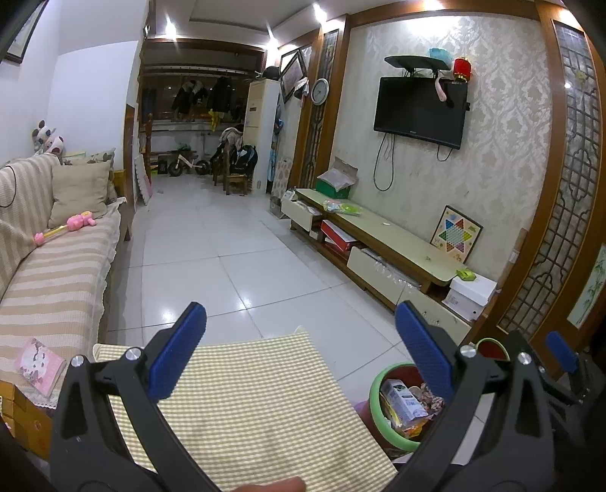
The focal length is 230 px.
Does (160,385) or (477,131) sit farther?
(477,131)

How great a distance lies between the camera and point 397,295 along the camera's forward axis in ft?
4.211

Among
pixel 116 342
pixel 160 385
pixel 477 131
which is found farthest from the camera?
pixel 477 131

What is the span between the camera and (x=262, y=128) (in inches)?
111.42

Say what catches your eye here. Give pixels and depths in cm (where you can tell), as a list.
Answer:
- cloth (258,405): 36.2 cm
- pink toy (72,225)
- pink booklet (40,365)
- striped sofa (49,280)

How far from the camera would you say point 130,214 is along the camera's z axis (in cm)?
166.2

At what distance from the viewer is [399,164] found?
1599 mm

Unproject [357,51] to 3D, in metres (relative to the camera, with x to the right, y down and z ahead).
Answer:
(0.545, -1.832, 1.688)

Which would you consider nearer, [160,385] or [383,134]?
[160,385]

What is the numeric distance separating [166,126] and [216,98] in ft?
3.561

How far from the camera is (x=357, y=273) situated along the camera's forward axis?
5.068ft

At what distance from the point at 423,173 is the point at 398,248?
0.613 meters

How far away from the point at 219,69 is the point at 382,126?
310.1 cm

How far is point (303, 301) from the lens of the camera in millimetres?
1353

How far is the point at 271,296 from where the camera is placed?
4.412ft

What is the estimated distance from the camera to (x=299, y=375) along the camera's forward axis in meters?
0.445

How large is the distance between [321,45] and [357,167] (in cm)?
157.7

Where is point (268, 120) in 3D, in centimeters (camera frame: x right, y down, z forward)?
(-44.7, -157.3, 282.3)
